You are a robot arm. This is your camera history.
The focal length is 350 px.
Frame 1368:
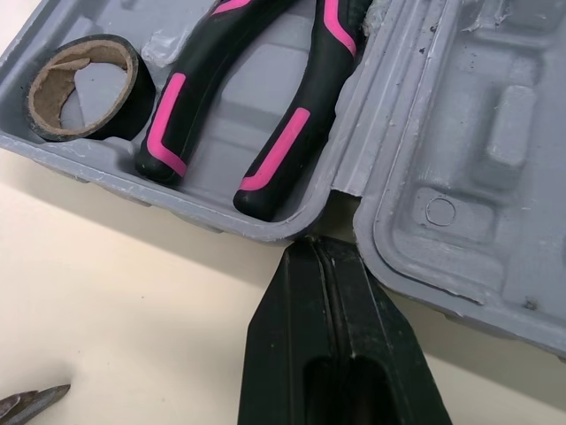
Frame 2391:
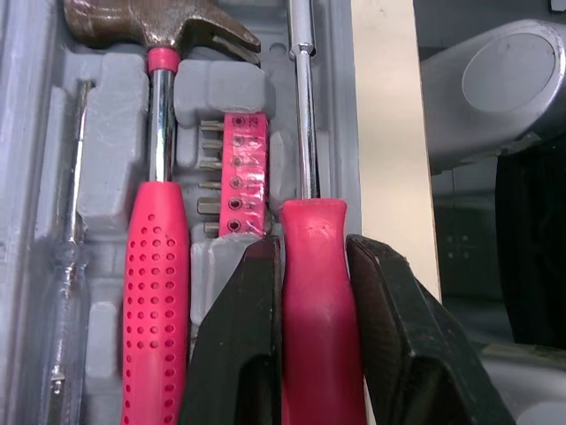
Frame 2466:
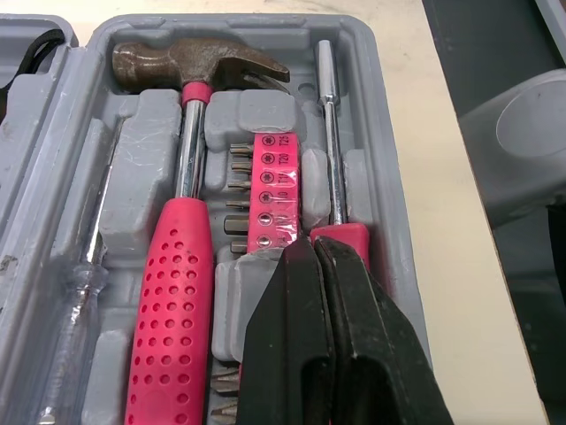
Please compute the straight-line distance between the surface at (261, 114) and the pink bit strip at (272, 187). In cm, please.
3.1
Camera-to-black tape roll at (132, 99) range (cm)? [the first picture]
11.1
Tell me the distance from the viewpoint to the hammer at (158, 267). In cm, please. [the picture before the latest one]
11.5
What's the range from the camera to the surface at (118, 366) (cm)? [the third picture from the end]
9.5
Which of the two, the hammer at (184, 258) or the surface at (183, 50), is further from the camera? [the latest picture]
surface at (183, 50)
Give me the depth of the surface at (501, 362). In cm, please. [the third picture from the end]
8.1
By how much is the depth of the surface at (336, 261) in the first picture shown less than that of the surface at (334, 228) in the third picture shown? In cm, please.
2.4
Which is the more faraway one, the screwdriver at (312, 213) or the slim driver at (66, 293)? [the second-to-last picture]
slim driver
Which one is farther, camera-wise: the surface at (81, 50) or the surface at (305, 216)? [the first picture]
surface at (81, 50)
